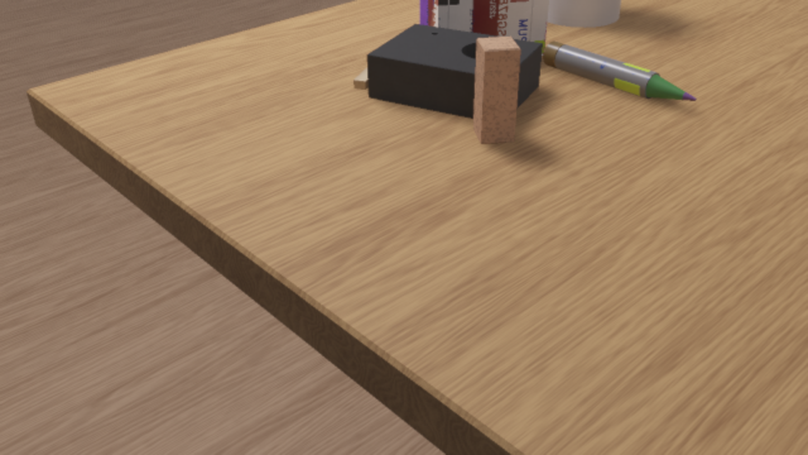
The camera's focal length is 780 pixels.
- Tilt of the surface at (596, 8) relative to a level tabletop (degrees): 90 deg
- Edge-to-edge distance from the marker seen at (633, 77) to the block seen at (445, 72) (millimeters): 27 millimetres
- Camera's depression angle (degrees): 33 deg
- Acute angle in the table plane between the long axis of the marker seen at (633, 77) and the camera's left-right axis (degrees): 48 deg
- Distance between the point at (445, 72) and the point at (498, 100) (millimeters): 53 millimetres
